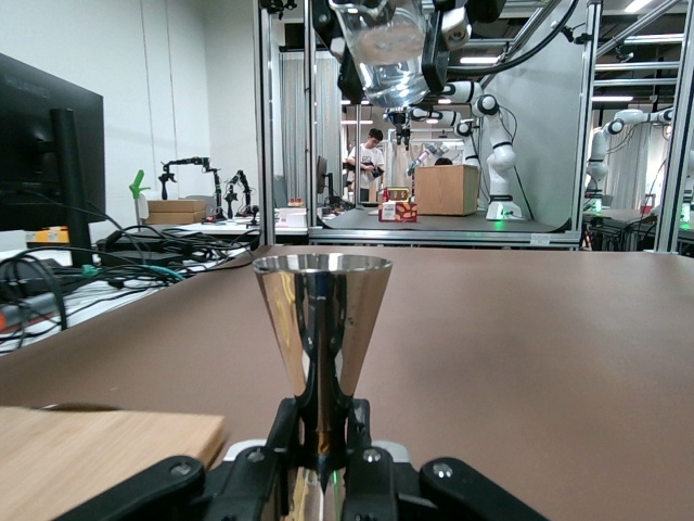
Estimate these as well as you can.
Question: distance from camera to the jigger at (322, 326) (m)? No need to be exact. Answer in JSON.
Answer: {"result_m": 0.13}

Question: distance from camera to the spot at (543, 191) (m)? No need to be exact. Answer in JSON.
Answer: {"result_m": 2.25}

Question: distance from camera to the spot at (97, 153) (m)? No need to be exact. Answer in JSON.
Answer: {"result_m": 1.05}

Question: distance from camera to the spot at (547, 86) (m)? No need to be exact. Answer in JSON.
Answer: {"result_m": 2.24}

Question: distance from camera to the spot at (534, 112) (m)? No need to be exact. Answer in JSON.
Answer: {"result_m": 2.44}

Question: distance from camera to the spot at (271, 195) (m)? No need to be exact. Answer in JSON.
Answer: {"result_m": 1.30}

